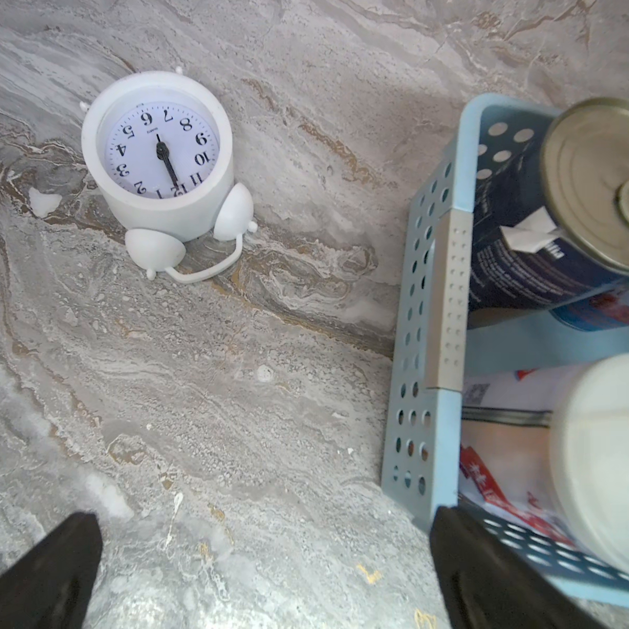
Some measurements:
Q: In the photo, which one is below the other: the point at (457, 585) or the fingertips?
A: The point at (457, 585) appears below the fingertips in the photo.
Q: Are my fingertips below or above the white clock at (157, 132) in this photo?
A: In the photo, the fingertips are below the white clock at (157, 132).
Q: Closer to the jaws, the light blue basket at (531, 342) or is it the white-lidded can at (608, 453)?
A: The white-lidded can.
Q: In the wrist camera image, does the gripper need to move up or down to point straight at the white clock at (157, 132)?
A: Head up to aim at the white clock.
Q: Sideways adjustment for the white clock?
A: From here, 3 inches left.
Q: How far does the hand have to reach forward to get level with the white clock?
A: 7 inches along the approach axis.
